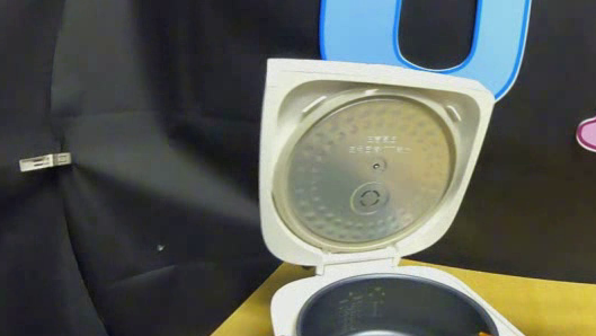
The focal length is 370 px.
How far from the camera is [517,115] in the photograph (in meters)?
0.428

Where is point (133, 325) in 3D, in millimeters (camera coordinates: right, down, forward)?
(-390, 380, 676)

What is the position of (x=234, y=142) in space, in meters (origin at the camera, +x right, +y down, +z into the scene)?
(-0.113, -0.050, 0.628)

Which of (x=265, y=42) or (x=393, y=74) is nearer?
(x=393, y=74)

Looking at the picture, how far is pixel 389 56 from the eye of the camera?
1.492 ft

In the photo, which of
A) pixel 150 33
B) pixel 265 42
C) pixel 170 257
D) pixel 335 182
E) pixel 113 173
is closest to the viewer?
pixel 335 182

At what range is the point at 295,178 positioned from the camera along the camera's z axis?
0.343 meters

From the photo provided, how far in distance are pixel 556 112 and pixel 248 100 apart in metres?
0.470

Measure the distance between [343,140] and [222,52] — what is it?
0.334m

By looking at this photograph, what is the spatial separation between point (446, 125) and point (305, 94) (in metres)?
0.151

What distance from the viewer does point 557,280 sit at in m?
0.527

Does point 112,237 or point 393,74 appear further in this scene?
point 112,237

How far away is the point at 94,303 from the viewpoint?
0.614 meters

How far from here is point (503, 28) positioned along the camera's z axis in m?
0.380

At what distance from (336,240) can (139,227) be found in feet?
1.542

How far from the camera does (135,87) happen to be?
2.035 ft

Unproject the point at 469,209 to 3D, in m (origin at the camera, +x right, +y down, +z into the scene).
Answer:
(0.275, 0.076, 0.531)

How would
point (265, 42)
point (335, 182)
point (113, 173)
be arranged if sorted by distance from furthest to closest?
point (113, 173) > point (265, 42) > point (335, 182)

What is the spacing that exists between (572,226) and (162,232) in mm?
775

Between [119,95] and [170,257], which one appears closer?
[119,95]

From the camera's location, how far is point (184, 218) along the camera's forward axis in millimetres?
704

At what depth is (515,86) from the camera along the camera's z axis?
0.411 metres

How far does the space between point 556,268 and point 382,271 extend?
15.44 inches
